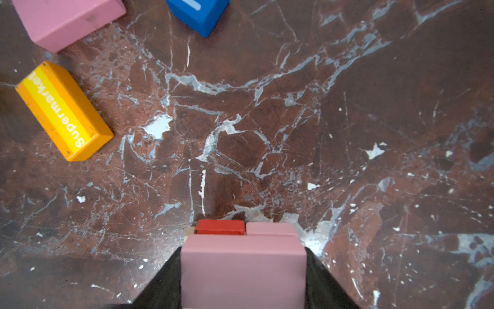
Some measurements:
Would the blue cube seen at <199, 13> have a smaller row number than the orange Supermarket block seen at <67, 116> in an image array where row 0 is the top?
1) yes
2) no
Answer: 1)
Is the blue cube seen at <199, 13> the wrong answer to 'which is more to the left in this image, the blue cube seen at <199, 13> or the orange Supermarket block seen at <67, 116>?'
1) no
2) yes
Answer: 2)
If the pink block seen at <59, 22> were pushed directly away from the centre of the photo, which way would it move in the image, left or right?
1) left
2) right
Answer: 1)
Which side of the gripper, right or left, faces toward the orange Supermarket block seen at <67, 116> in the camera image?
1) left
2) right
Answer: 1)
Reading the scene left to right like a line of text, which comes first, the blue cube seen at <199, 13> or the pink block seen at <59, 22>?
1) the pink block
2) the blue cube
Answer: 1)
